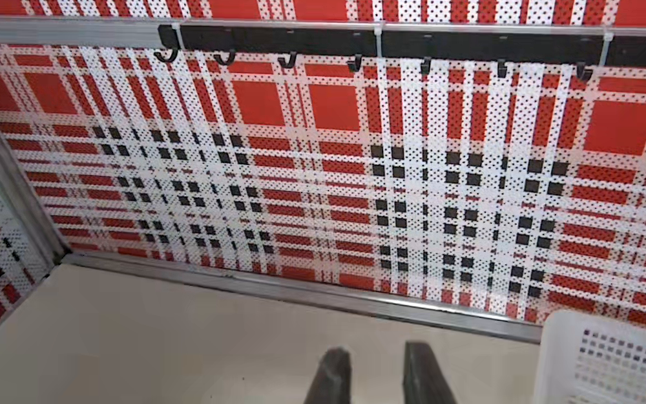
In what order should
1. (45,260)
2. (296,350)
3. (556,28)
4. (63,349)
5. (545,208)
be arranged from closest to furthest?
(556,28)
(545,208)
(296,350)
(63,349)
(45,260)

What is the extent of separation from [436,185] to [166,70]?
0.424 m

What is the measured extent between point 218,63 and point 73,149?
0.370 metres

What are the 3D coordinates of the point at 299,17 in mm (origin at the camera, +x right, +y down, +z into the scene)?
(-28, -215, 521)

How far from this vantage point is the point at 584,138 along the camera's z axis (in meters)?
0.503

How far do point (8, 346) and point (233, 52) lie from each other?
2.088 feet

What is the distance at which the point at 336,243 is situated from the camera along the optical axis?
788 mm

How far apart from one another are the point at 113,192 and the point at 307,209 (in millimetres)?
382

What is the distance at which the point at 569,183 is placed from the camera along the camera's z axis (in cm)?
55.1

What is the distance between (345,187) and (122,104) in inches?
14.64

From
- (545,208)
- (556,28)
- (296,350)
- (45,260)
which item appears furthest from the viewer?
(45,260)

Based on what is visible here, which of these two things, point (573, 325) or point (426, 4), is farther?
point (573, 325)

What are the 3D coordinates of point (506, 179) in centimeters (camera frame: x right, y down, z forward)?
(25.7, -3.0, 58.2)

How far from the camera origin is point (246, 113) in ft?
2.144

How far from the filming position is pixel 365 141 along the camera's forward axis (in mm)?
620

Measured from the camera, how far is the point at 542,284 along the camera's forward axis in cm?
68.4

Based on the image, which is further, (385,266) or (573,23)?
(385,266)

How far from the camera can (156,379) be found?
29.14 inches

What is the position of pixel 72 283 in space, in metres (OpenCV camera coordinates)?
(-0.466, 0.134, 0.917)

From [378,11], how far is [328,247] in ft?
1.400

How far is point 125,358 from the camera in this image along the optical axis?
2.550 feet

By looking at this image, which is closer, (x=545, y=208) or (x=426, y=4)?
(x=426, y=4)

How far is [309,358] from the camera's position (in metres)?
0.720
